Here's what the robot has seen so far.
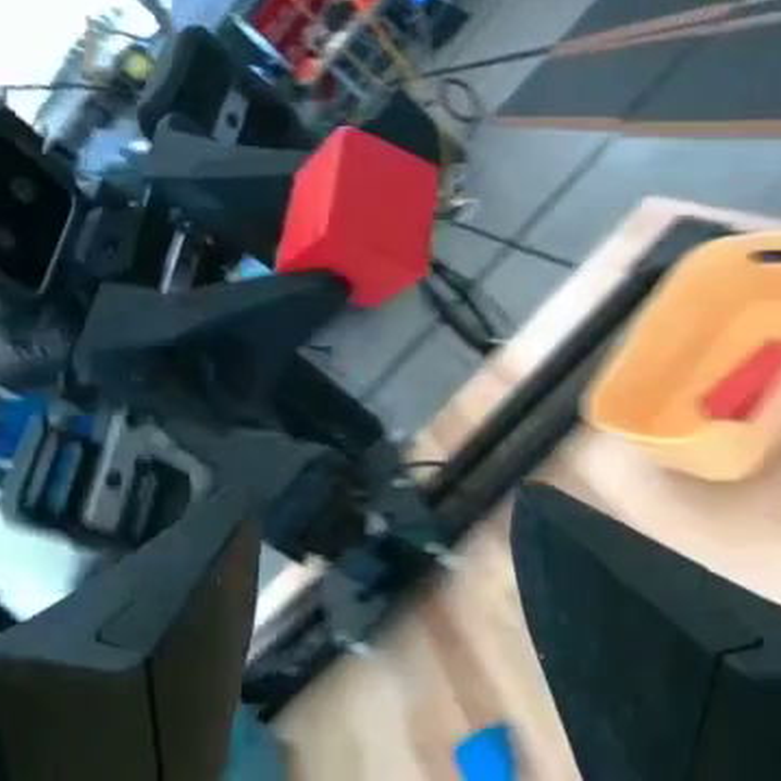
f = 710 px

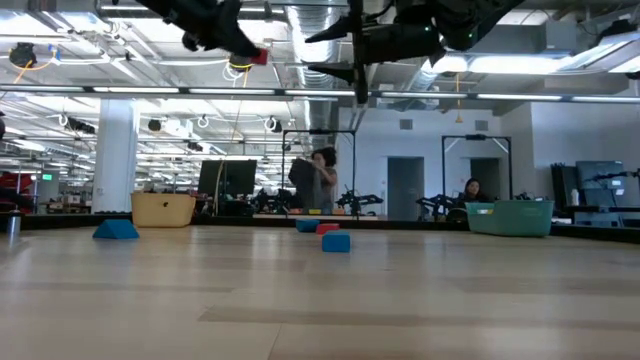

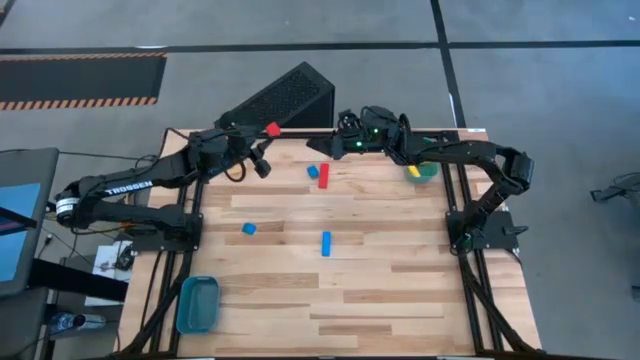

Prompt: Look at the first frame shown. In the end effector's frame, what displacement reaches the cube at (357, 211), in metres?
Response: Left: 0.002 meters / up: 0.038 meters / forward: 0.077 meters.

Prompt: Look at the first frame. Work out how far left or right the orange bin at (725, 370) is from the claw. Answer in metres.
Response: Right: 0.259 meters.

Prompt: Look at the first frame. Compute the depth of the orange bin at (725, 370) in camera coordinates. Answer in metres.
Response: 0.468 meters.

